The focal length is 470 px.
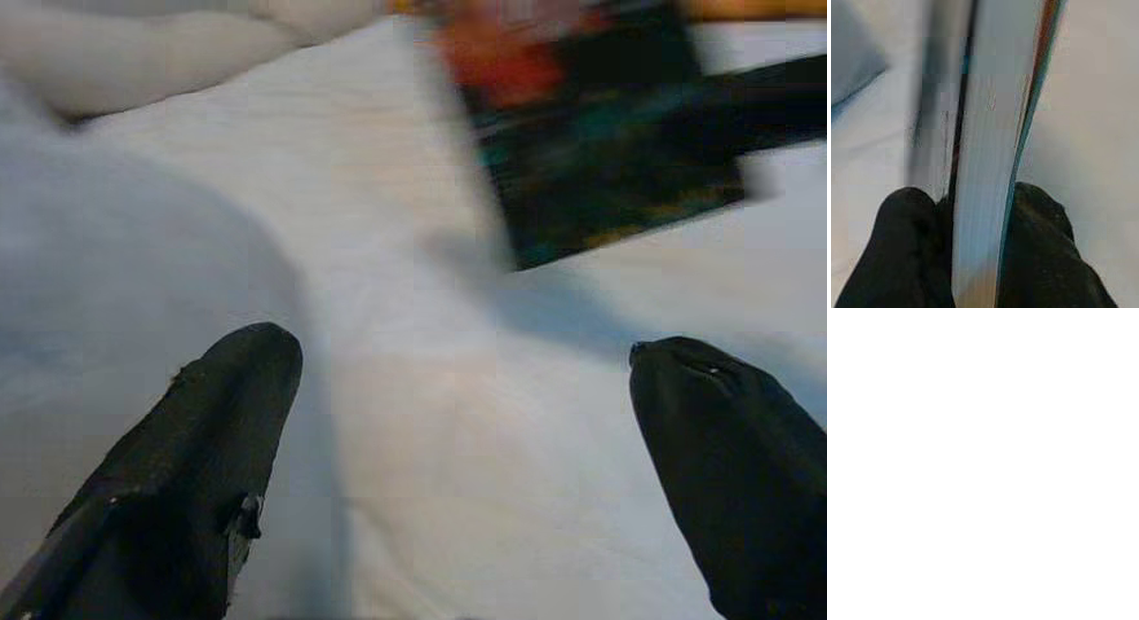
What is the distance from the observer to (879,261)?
66 millimetres

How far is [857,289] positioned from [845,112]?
0.322 m

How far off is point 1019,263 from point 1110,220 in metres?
0.235

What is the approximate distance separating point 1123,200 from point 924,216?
0.244 meters

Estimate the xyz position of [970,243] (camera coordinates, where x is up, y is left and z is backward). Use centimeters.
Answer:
(-1.3, 0.2, -6.8)

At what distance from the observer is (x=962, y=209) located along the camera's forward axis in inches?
2.66

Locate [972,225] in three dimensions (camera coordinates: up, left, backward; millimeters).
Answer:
(-10, 2, -68)

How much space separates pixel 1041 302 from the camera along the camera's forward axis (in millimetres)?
62

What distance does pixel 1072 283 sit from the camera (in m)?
0.065

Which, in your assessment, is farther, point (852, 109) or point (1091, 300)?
point (852, 109)

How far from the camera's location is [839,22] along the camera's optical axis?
0.343 metres

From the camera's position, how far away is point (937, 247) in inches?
2.80

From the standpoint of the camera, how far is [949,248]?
0.229 feet

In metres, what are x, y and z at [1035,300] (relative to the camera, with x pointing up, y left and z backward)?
(-0.019, -0.007, -0.062)

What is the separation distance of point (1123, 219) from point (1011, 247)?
0.236 metres

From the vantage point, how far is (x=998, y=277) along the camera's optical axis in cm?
6.9

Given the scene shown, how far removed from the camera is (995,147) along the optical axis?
0.066m

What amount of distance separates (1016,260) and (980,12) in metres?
0.034

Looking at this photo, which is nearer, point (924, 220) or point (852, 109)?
point (924, 220)
